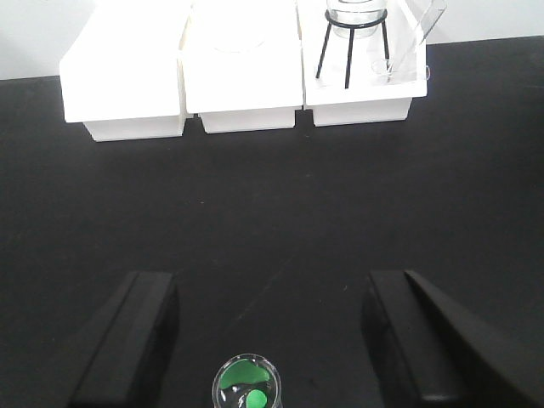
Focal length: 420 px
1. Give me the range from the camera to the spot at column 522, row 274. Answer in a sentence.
The camera sees the spot at column 522, row 274 at a depth of 413 millimetres.
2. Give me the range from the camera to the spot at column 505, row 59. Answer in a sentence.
The camera sees the spot at column 505, row 59 at a depth of 680 millimetres.
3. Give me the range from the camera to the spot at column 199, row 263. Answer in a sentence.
The camera sees the spot at column 199, row 263 at a depth of 452 millimetres.
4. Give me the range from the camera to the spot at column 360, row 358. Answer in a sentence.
The camera sees the spot at column 360, row 358 at a depth of 369 millimetres.
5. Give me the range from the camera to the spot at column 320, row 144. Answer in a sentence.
The camera sees the spot at column 320, row 144 at a depth of 574 millimetres.
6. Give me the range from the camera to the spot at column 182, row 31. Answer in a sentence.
The camera sees the spot at column 182, row 31 at a depth of 598 millimetres.
